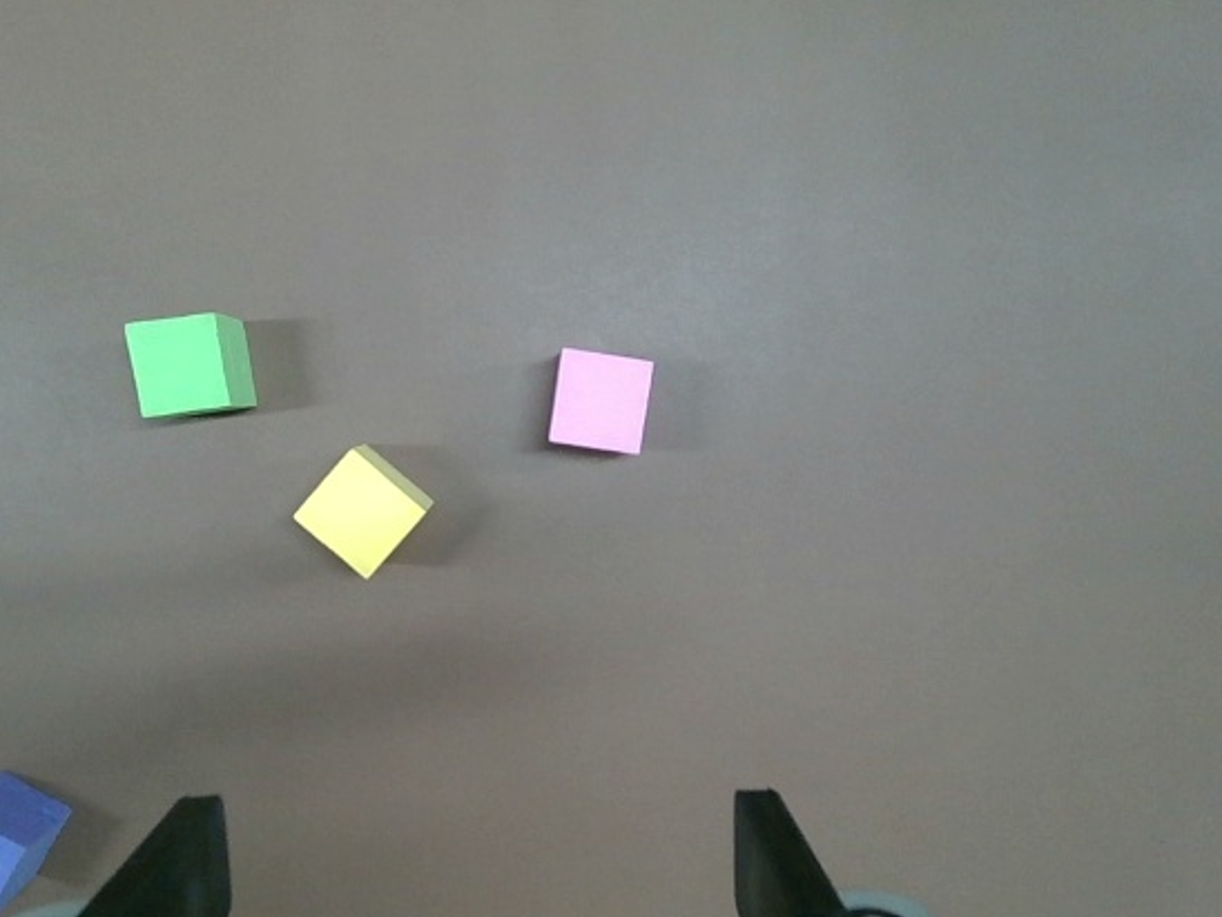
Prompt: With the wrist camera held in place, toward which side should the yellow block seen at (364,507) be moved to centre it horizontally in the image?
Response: right

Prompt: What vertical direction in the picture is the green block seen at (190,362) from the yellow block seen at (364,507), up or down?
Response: up

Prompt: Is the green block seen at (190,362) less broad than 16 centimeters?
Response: yes

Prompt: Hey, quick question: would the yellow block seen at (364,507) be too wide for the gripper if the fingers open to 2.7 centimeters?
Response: yes

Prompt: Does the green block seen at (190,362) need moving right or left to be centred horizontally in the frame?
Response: right

